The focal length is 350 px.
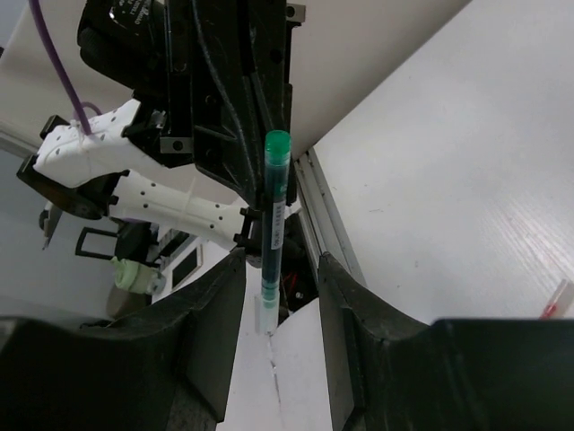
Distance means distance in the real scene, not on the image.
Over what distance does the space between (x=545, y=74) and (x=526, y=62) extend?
0.040 meters

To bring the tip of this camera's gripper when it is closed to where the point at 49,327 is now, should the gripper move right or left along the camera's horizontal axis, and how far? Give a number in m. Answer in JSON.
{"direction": "left", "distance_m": 0.020}

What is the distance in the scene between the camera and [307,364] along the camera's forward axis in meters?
0.548

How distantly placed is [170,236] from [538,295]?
1.011 m

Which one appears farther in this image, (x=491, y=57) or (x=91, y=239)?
(x=91, y=239)

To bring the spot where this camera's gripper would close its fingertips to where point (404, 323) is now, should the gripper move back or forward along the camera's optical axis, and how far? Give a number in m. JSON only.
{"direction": "back", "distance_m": 0.075}

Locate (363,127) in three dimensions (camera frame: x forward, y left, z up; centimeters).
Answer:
(70.4, -13.8, 17.2)

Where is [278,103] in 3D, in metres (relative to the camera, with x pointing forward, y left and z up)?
(0.169, 0.008, 0.052)

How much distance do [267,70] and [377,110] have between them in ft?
1.848

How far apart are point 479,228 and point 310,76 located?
0.461 metres

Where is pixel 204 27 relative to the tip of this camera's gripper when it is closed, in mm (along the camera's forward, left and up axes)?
(22, 39, 110)

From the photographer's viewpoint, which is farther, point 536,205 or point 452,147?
point 452,147

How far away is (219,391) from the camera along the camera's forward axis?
0.327 ft

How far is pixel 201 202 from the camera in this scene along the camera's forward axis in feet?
1.796

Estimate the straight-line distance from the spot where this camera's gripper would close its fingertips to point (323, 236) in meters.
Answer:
0.511

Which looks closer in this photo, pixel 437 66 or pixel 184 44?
pixel 184 44

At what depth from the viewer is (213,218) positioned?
54.6cm

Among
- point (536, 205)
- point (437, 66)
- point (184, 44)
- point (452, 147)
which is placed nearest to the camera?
point (184, 44)

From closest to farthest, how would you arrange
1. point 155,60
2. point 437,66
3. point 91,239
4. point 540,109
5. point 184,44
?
point 184,44
point 155,60
point 540,109
point 437,66
point 91,239

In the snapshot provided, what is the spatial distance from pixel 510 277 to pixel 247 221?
0.369 metres

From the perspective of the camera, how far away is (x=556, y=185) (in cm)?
40.8

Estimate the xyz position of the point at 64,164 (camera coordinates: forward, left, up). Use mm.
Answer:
(406, 269, 56)

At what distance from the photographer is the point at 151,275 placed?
3.300 feet

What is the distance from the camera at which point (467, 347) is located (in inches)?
1.26

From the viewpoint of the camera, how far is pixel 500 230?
43.2 centimetres

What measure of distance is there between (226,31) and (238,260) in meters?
0.116

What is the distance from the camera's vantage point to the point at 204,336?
83 mm
